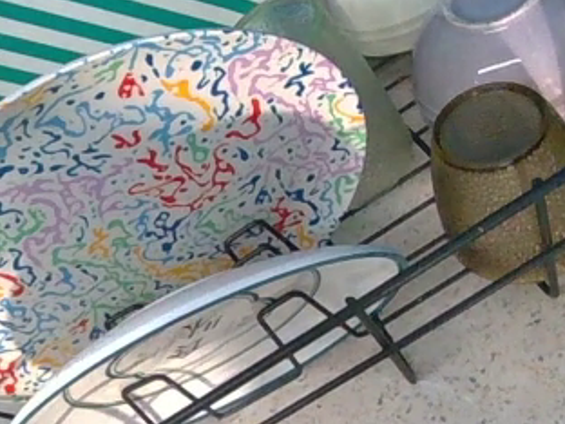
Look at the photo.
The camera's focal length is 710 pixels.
Q: Quick one: depth of the spot at (477, 183) in meters?
A: 0.321
Q: From this vantage point, how far off is the spot at (272, 49) in meters?
A: 0.294
Q: Can you measure the spot at (498, 419) to the spot at (276, 232) in meters?
A: 0.141
Q: How far from the camera would you say the spot at (341, 51) is in meters?
A: 0.387
Q: How far is the spot at (272, 49) located from the spot at (341, 51) in meters?
A: 0.101
Q: how far away is the spot at (276, 232) from the camera in this shot
Answer in meters.
A: 0.387
